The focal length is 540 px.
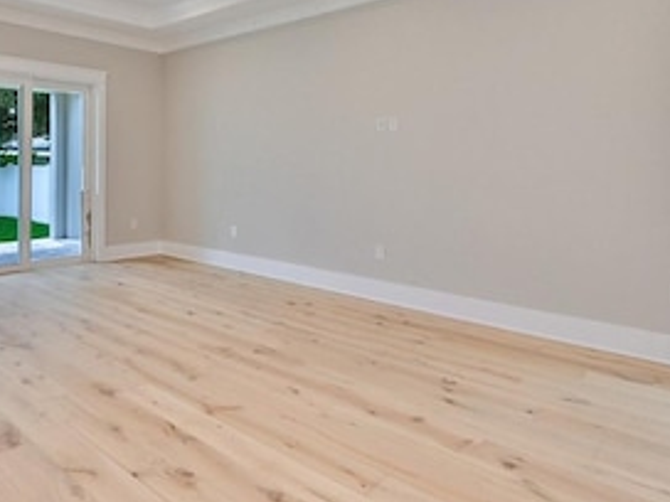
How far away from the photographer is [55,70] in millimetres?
5395

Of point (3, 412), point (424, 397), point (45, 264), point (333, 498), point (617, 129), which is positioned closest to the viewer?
point (333, 498)

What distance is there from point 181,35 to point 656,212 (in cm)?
516

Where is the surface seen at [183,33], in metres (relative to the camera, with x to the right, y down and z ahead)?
(-1.89, -2.67, 6.02)

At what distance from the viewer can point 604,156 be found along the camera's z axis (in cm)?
389

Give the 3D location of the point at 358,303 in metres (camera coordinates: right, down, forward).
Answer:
(0.13, 0.42, 4.93)

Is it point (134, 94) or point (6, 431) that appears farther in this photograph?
point (134, 94)

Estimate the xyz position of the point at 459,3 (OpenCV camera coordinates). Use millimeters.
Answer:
(942, -2012, 4273)

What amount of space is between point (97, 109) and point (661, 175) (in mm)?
5525

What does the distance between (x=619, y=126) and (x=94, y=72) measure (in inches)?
207

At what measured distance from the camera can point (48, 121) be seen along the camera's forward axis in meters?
5.73

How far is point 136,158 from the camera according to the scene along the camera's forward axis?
645cm

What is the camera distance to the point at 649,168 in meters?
3.77

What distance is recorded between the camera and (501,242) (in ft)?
14.3

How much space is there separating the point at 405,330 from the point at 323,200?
1.71 metres

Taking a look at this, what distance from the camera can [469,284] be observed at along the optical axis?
14.9ft

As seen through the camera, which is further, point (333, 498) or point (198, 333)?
point (198, 333)

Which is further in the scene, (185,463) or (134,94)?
(134,94)

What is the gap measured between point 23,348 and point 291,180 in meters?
3.06

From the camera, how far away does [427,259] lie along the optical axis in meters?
4.73

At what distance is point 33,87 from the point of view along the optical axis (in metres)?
5.36

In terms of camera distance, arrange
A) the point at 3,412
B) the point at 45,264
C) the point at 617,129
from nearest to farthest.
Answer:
the point at 3,412
the point at 617,129
the point at 45,264

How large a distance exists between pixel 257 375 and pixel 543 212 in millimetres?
2388
